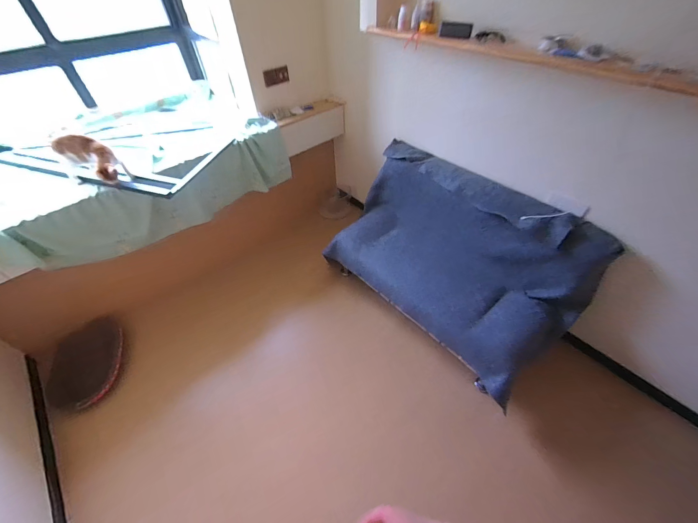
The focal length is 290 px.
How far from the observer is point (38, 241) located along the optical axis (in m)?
1.312

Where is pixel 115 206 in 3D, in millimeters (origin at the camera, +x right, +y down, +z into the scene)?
(-1147, -268, 1448)

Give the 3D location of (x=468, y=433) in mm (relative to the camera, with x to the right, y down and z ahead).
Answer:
(700, 1007, 1718)

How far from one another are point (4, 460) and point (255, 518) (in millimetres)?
1189

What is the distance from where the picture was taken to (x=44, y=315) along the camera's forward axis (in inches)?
57.47

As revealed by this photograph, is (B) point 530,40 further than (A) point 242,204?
No

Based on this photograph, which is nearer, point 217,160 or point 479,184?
point 479,184

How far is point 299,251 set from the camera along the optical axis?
210.4 cm

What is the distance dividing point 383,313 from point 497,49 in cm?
152.6

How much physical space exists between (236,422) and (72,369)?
922mm

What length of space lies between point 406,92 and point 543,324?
5.160 feet

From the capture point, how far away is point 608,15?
858 mm

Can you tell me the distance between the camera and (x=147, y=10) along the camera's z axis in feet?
5.895

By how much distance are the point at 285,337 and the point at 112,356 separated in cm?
96.2

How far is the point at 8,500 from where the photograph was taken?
1067 mm

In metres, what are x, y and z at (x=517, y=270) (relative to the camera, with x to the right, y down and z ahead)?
(0.856, 0.046, 1.495)

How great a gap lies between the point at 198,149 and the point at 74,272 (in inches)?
34.63

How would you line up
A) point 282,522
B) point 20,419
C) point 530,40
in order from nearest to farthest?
point 530,40 → point 20,419 → point 282,522

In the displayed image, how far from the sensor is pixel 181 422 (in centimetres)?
172.4

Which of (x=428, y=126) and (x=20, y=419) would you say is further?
(x=428, y=126)

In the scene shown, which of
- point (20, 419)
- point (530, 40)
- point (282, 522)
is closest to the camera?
point (530, 40)

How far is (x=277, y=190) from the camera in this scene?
1.982 metres

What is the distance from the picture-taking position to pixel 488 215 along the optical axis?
4.763 feet
